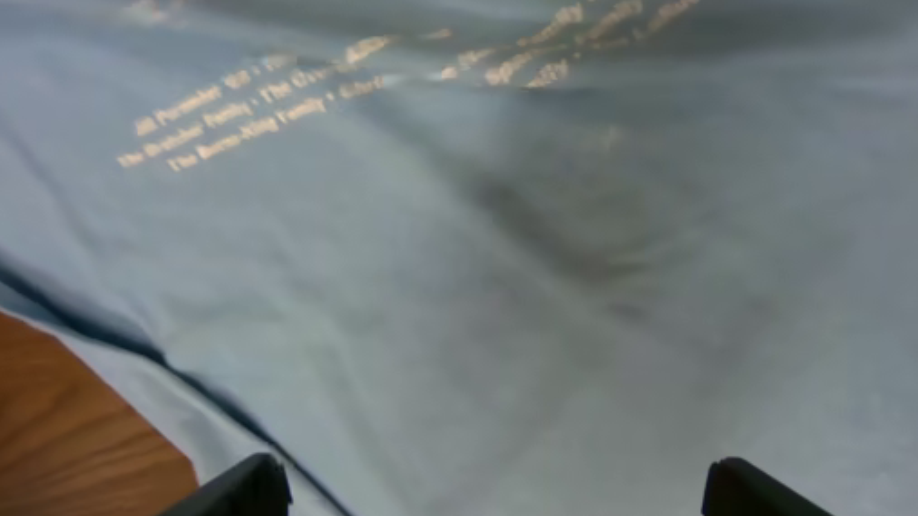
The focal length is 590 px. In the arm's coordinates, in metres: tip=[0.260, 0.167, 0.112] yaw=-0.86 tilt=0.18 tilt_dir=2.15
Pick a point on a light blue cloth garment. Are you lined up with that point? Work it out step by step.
Light blue cloth garment: at (558, 248)
Spot straight below the gripper: (558, 236)
Error right in the picture ≈ 0.000 m
Error up in the picture ≈ -0.004 m
Picture right, in the arm's axes = (cos(yaw), sin(yaw)) = (cos(-0.86), sin(-0.86)) = (0.652, -0.758)
Picture up, in the arm's axes = (-sin(yaw), cos(yaw)) = (0.758, 0.652)
Move = error right × picture right + error up × picture up = 0.000 × (0.652, -0.758) + (-0.004) × (0.758, 0.652) = (-0.003, -0.003) m
New position = tip + move = (0.260, 0.167) + (-0.003, -0.003) = (0.257, 0.164) m
Length of the move = √((-0.003)² + (-0.003)²) = 0.004 m
Lined up (within 0.02 m)? 0.004 < 0.02, so yes
